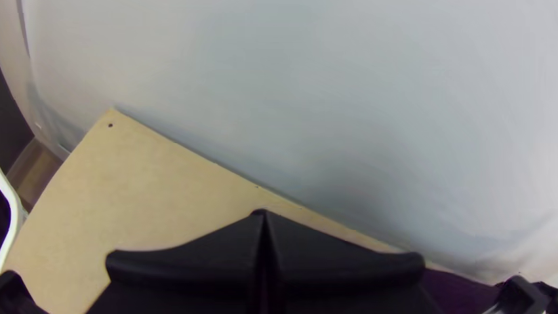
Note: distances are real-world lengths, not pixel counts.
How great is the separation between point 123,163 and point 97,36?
178 mm

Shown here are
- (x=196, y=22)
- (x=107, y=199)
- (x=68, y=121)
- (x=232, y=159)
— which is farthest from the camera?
(x=68, y=121)

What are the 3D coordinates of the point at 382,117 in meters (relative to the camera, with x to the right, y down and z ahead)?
(0.106, -0.040, 0.220)

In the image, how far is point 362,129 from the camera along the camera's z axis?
9.33 inches

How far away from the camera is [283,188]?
0.341 metres

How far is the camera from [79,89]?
0.288 metres

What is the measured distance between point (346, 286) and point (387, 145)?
0.770 feet

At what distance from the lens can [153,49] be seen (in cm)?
21.5

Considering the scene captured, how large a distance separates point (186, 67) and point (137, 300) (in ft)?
0.797

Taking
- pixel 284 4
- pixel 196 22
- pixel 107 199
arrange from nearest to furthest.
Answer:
pixel 284 4, pixel 196 22, pixel 107 199

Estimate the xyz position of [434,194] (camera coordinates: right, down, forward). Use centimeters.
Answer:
(22.5, 5.4, 27.9)

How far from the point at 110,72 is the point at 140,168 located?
5.81 inches

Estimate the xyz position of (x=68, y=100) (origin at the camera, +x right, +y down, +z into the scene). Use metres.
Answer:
(-0.418, -0.116, 0.316)

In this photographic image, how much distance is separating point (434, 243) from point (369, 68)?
1.278ft

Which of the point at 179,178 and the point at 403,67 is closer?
the point at 403,67

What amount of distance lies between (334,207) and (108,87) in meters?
0.391

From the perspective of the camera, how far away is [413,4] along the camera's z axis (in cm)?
13.1

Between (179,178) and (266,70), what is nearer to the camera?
(266,70)

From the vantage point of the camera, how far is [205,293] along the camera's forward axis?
3.8 centimetres

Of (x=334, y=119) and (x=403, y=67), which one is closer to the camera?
(x=403, y=67)

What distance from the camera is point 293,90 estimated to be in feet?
0.735

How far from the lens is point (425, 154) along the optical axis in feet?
0.776

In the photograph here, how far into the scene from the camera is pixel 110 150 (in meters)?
0.253
